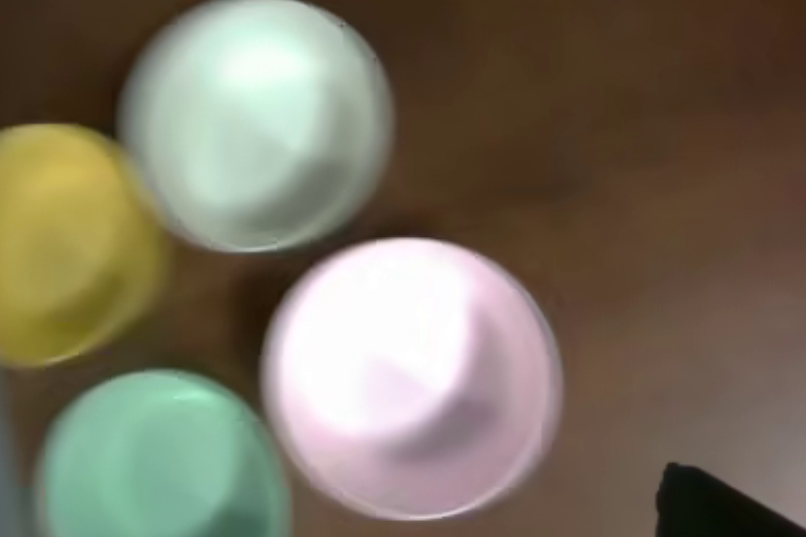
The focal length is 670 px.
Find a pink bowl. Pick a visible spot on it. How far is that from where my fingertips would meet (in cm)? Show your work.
Where the fingertips would meet: pixel (302, 508), depth ≈ 9.5 cm
Pink bowl: pixel (414, 370), depth ≈ 32.7 cm
Ahead = object depth - fingertip depth = 32.7 - 9.5 = 23.2 cm
Right of the fingertips ≈ 5.4 cm
Down from the fingertips ≈ 1.8 cm
Total distance = √(ahead² + right² + down²) = √(23.2² + 5.4² + 1.8²) = 23.9 cm
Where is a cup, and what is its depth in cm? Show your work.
Pixel: (166, 500)
Edge pixels: (40, 501), (288, 501)
Apparent size = 288 - 40 = 248 px
Real size ≈ 12.0 cm
Distance = focal length · real size / apparent size = 670 · 12.0 / 248 = 32.4 cm
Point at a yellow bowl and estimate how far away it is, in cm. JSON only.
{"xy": [50, 234], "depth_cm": 37.6}
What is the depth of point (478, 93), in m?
0.332
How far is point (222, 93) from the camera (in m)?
0.357
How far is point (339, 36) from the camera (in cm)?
30.1
